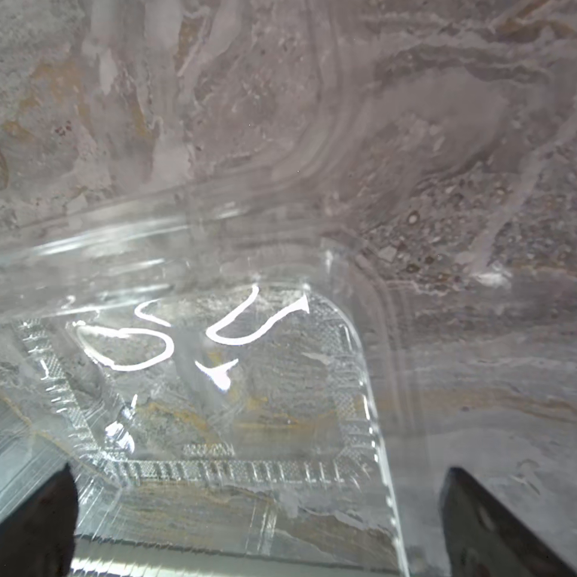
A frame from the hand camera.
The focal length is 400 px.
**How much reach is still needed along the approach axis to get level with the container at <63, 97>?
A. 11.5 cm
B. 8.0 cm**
B.

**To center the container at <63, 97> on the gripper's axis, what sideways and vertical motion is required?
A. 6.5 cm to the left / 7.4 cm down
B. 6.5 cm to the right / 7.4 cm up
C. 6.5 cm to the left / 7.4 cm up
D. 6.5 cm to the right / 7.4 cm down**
C.

